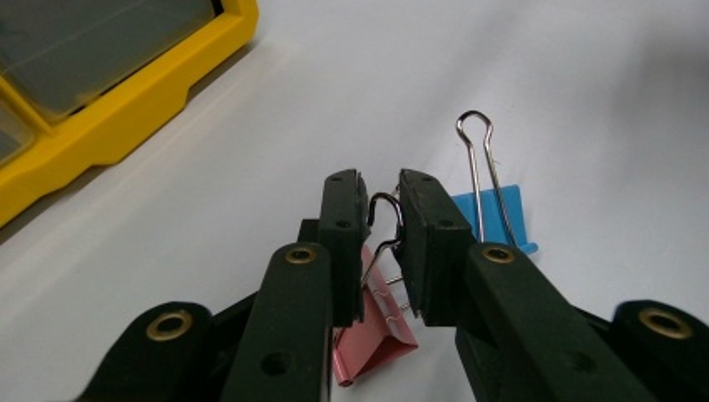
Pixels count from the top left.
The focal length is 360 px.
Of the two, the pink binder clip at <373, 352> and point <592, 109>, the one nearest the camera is the pink binder clip at <373, 352>.
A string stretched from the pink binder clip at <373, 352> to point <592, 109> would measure 17.4 centimeters.
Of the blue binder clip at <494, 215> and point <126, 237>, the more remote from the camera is point <126, 237>.
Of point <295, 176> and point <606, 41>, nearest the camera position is point <295, 176>.
